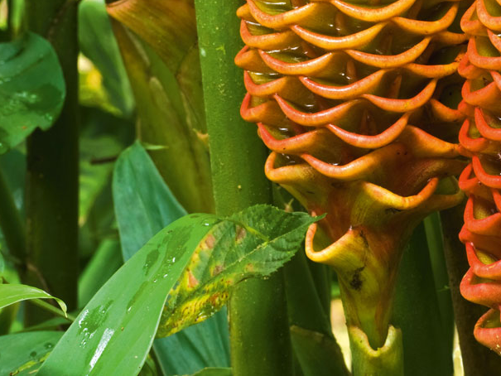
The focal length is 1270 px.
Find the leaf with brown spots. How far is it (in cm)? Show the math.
Pixel: (232, 262)
Edges: (157, 333), (306, 214)
Size in the image = sqrt((306 - 157)^2 + (333 - 214)^2) = 191 px
Actual size: about 7.0 cm
Depth = focal length * actual size / size in the image = 1270 * 7.0 / 191 = 46.5 cm
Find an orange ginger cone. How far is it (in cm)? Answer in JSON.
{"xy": [356, 52], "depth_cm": 45.7}
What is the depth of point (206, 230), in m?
0.472
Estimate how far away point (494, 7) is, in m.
0.445
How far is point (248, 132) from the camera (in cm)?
51.7
